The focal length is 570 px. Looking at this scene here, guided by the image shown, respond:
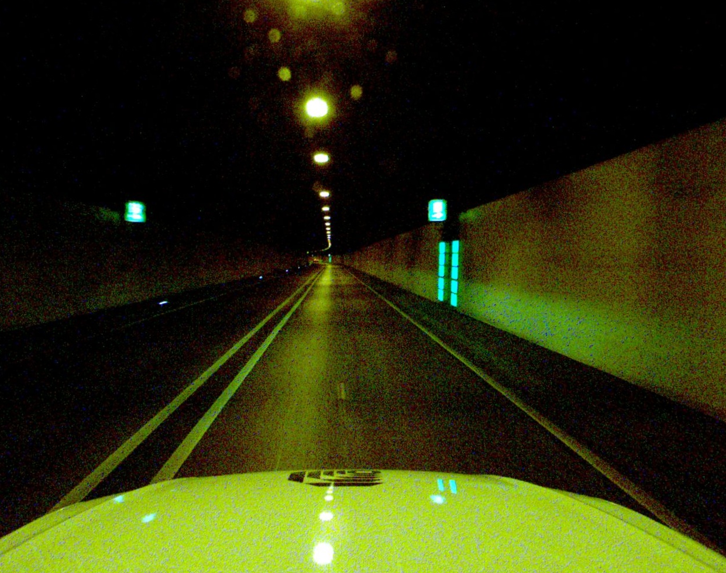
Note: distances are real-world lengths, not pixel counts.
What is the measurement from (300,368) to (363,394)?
1911 mm

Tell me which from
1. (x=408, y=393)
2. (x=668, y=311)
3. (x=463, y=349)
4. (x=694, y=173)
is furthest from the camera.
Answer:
(x=463, y=349)

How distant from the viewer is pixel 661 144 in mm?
6026

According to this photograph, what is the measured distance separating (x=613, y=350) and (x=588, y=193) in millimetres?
2108

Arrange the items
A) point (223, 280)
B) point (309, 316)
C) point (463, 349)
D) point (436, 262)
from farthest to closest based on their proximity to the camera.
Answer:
1. point (223, 280)
2. point (436, 262)
3. point (309, 316)
4. point (463, 349)

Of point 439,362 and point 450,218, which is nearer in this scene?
point 439,362

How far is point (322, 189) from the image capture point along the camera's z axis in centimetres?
2693

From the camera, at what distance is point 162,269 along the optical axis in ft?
66.4

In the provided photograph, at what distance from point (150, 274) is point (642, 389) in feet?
53.3

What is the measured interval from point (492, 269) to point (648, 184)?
19.5 ft

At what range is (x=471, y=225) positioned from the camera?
1399 cm

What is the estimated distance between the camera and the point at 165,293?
20.8m

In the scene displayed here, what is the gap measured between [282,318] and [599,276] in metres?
8.91

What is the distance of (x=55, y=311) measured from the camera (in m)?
12.3

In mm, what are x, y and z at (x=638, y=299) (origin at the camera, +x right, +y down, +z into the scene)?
(2985, 131, 6453)

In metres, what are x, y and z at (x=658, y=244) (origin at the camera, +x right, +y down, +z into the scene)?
(3.02, -0.44, 6.07)

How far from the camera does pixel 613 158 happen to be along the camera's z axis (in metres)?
7.05

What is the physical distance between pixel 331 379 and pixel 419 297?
14762 millimetres

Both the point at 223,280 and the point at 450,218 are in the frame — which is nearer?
the point at 450,218

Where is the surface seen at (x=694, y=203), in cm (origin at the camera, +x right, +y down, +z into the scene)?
(307, -78, 548)

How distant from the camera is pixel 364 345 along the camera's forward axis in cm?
1020

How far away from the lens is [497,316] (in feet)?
38.2

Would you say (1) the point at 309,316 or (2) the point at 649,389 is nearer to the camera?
(2) the point at 649,389
